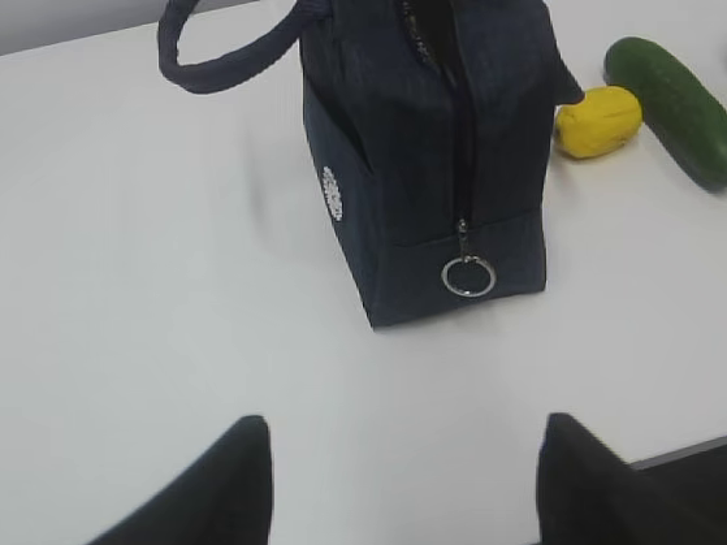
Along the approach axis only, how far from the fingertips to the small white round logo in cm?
31.5 cm
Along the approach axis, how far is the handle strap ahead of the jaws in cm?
25.2 cm
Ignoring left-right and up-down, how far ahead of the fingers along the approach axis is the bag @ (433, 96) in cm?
21.8 cm
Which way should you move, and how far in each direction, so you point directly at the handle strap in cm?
9.8 cm to the left / 5.6 cm up
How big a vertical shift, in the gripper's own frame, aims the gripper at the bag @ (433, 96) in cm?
4.9 cm up
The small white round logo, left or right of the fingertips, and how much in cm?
4.5 cm to the left
